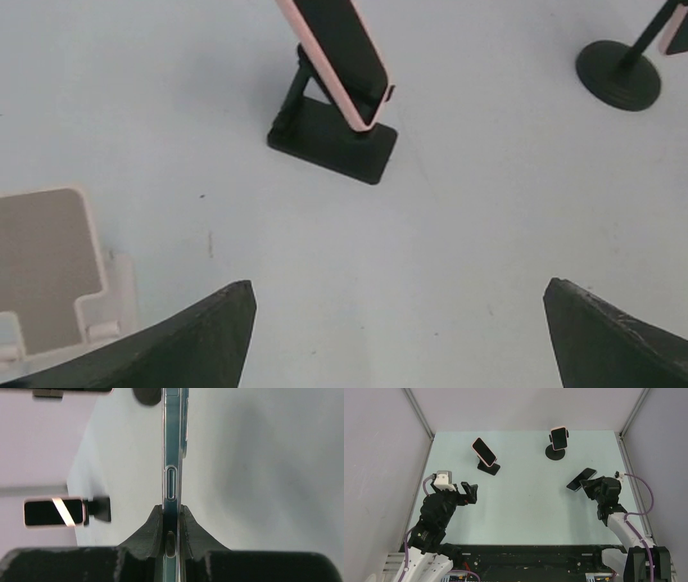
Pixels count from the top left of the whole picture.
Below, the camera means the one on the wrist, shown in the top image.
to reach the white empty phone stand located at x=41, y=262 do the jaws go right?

No.

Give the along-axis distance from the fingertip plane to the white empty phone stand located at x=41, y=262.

That'd be 7.9cm.

